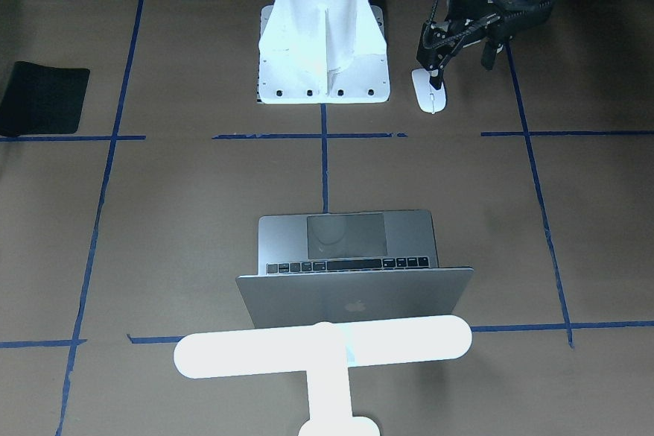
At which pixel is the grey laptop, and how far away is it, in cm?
(334, 267), 87.7 cm
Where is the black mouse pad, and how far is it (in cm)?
(37, 99), 100.2 cm
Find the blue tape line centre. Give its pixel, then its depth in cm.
(325, 168), 96.5 cm
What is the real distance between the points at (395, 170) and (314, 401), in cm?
61.8
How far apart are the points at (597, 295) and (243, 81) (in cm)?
79.0
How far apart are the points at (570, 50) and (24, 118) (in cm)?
112.2
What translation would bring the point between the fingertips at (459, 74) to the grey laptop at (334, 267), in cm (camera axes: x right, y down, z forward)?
-19.2, 28.5, 11.0
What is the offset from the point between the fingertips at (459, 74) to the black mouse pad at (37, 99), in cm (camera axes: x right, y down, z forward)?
-77.8, -4.3, 23.6
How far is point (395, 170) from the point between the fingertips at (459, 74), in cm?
24.4
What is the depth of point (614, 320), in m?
0.87
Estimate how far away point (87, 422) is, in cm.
76.2
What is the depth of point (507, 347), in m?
0.84
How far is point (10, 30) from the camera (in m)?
1.07
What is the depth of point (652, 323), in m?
0.87
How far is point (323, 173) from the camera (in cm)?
96.3
